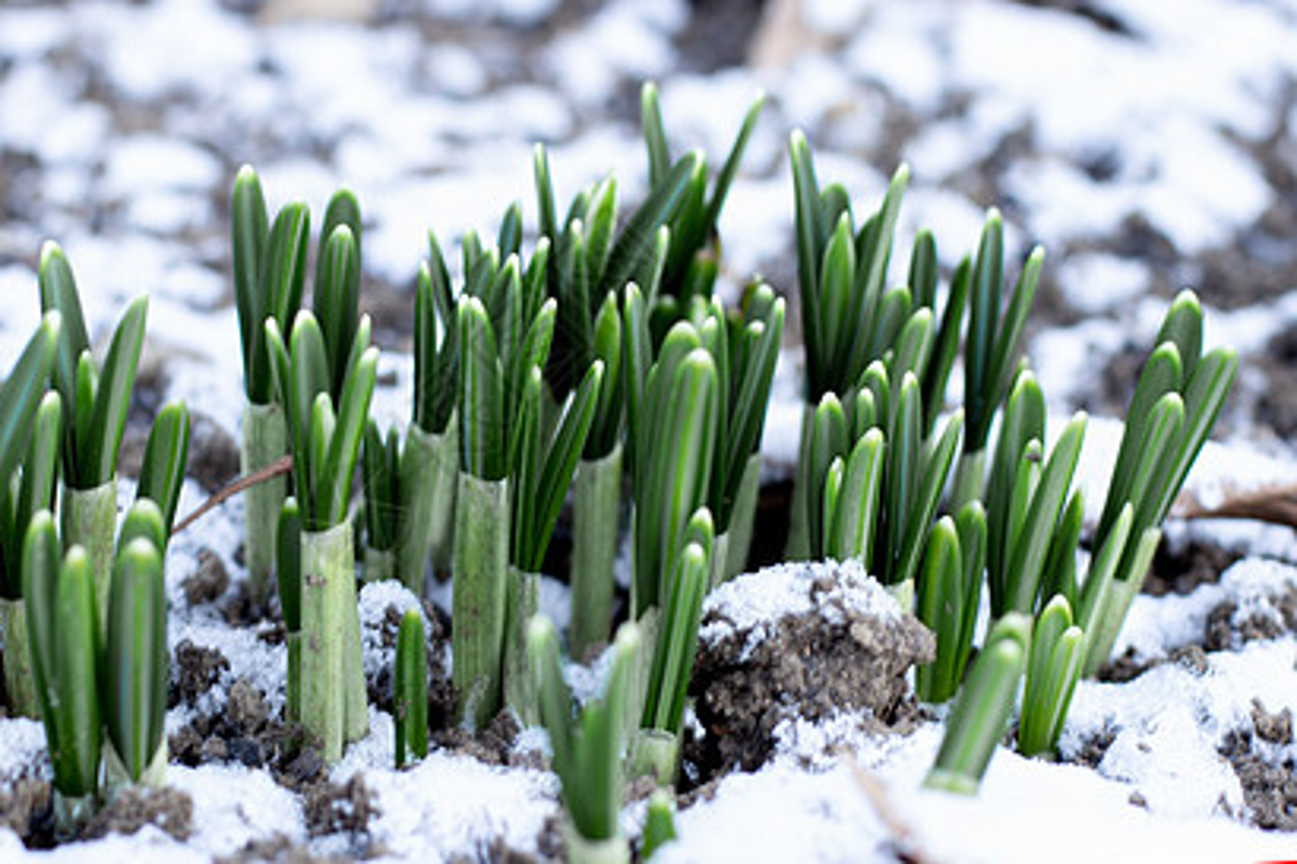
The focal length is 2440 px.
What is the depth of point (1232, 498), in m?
0.473
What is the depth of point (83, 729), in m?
0.368
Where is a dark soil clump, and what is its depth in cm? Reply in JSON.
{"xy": [801, 678], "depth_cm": 40.1}
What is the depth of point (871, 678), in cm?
40.2
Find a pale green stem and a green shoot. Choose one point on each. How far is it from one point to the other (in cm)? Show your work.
Pale green stem: at (479, 596), depth ≈ 41.4 cm
Green shoot: at (1156, 457), depth ≈ 41.2 cm
Offset in the image plane ≈ 11.7 cm
Depth offset = 41.4 − 41.2 = 0.2 cm
Straight-line distance = √(offset in the image plane² + depth offset²) = √(11.7² + 0.2²) = 11.7 cm
